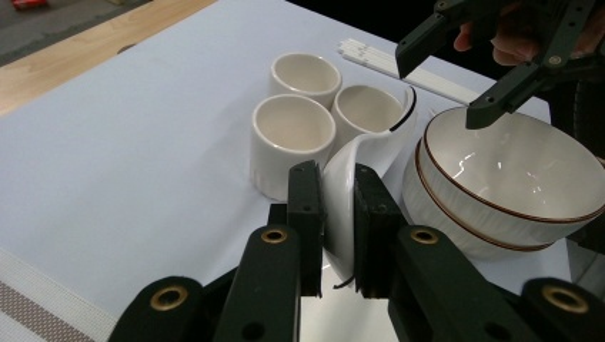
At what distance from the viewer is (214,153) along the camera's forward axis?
282mm

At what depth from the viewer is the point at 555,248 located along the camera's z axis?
0.919 feet

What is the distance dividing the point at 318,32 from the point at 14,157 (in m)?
0.383

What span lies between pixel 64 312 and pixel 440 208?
0.244m

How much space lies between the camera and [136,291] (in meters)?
0.200

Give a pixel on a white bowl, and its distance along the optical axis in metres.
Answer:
(510,177), 0.245 metres

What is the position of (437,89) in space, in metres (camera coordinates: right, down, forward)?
(0.178, -0.108, 0.407)

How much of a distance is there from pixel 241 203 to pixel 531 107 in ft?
1.382

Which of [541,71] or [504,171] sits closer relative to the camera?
[541,71]

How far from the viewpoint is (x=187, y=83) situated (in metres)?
0.335

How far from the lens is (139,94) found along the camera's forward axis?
31.1 cm

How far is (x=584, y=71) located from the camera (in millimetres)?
161

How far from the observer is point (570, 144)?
0.223 meters

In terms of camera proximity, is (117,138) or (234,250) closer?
(234,250)

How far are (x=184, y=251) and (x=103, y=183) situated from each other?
0.090 meters

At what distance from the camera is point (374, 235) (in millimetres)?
75

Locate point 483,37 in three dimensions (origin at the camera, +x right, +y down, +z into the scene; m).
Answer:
(0.130, -0.097, 0.222)

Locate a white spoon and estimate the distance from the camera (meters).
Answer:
(370, 151), 0.112 meters

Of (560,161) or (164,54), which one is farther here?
(164,54)
